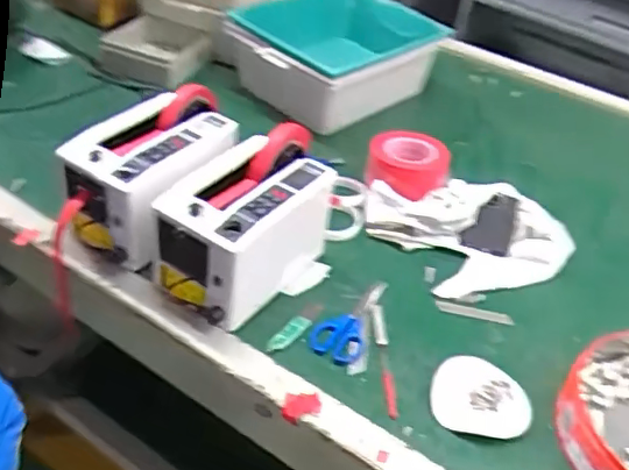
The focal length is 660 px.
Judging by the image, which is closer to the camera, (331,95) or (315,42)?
(331,95)

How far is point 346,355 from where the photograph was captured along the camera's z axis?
837mm

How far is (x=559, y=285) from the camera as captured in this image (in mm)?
985

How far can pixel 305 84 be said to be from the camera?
121.7cm

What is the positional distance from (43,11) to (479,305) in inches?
47.16

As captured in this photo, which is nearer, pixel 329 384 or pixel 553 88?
pixel 329 384

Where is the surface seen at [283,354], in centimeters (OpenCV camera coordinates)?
(-3.9, 15.2, 83.7)

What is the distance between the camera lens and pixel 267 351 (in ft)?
2.758

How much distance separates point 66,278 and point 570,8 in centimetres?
155.9

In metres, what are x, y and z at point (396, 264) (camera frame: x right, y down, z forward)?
(0.124, 0.045, 0.993)

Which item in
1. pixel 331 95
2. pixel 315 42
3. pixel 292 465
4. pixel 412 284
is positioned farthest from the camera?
pixel 315 42

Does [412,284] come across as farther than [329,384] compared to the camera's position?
Yes

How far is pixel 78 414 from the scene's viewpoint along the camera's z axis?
1.430 m

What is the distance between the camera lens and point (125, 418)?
4.651 feet

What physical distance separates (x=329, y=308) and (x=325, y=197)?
229mm

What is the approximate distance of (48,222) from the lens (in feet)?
3.155

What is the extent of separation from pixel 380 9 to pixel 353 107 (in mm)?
367

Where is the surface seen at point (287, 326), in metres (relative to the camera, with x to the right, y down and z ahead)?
(-0.036, 0.120, 0.865)

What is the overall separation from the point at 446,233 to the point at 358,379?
1.024 ft

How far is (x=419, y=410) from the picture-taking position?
2.628ft

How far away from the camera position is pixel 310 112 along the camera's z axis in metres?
1.259

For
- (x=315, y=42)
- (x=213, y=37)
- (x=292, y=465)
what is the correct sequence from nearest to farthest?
(x=292, y=465) < (x=213, y=37) < (x=315, y=42)

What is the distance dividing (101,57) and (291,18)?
17.33 inches
